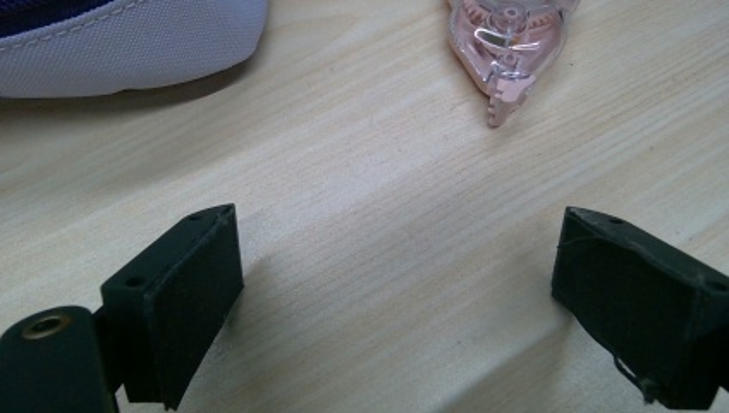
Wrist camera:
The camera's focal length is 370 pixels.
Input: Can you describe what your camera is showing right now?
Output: Two dark gripper fingers are open over a pale wood-grain surface, with a clear pinkish plastic item and part of a pale fabric pouch at the top.
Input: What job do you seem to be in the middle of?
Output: Perhaps reaching to pick something up
Input: Please tell me whether point 325,369 or point 461,42 is farther from the camera.
Output: Point 461,42
Input: What is the distance between the camera and point 561,250?
Output: 8.6 cm
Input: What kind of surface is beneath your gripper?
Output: A light wood-grain tabletop
Input: hey which is further back, the dispenser located at 509,43 or point 454,222
Output: The dispenser located at 509,43
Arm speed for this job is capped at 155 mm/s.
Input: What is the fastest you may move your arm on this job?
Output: 155 mm/s
